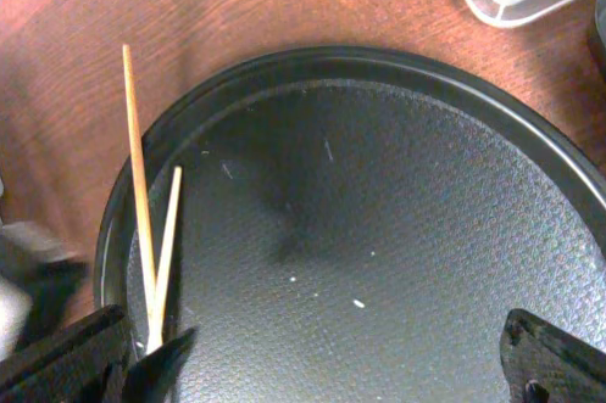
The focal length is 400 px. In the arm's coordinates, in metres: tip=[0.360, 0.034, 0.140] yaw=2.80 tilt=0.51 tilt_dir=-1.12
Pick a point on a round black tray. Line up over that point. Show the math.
Round black tray: at (399, 212)
Spot straight below the gripper: (406, 226)
Error right in the picture ≈ -0.004 m
Error up in the picture ≈ 0.007 m
Picture right, in the arm's axes = (cos(yaw), sin(yaw)) = (cos(2.80), sin(2.80)) = (-0.942, 0.335)
Picture up, in the arm's axes = (-sin(yaw), cos(yaw)) = (-0.335, -0.942)
Move = error right · picture right + error up · picture up = -0.004 · (-0.942, 0.335) + 0.007 · (-0.335, -0.942) = (0.001, -0.008) m
New position = tip + move = (0.360, 0.034) + (0.001, -0.008) = (0.361, 0.026) m
Length of the move = √(0.001² + (-0.008)²) = 0.008 m
Lined up before the move (within 0.02 m)? 0.008 < 0.02, so yes
